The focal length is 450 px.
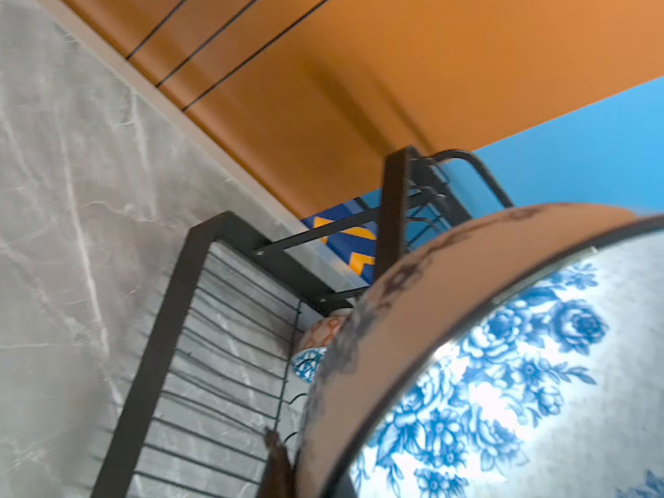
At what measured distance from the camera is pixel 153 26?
16.02 inches

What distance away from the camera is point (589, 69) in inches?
14.68

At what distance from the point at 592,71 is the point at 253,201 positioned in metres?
0.346

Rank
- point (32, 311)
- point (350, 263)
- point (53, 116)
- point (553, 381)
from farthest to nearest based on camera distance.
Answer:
1. point (350, 263)
2. point (53, 116)
3. point (32, 311)
4. point (553, 381)

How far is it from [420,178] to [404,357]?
249mm

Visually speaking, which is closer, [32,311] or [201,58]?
[32,311]

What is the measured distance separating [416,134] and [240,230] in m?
0.200

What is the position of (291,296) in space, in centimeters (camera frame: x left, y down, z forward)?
(4.6, 4.7, 50.2)

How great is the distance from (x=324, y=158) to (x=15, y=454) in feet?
1.206

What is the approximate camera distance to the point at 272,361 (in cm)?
47.7

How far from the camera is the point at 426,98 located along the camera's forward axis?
1.384ft

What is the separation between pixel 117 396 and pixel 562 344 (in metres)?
0.330

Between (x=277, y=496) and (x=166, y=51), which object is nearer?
(x=277, y=496)

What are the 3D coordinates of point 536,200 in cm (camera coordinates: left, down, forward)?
(-22.2, -5.2, 50.3)

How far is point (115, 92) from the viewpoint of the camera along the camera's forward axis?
0.400 meters

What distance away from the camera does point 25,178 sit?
32.7 cm

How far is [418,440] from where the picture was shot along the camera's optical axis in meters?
0.136

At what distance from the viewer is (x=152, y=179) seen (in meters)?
0.413

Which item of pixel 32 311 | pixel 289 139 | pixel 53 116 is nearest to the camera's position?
pixel 32 311

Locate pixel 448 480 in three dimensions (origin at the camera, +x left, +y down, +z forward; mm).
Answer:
(-34, 63, 139)

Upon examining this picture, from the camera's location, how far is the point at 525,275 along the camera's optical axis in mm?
67

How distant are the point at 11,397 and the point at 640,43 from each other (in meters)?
0.515

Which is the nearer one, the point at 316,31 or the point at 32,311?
the point at 32,311
